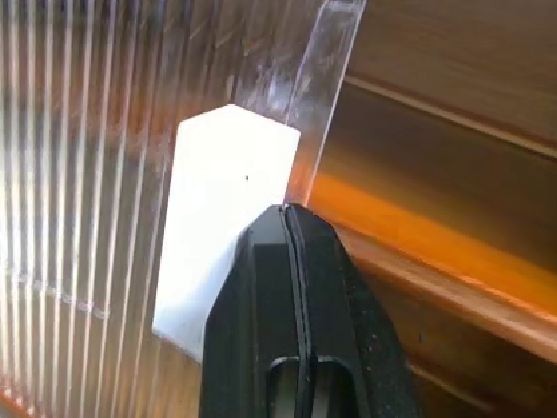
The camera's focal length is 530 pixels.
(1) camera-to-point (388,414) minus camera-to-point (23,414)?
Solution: -7.4 inches.
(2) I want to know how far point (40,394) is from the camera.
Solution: 9.6 inches.
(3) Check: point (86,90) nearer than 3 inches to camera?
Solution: No.
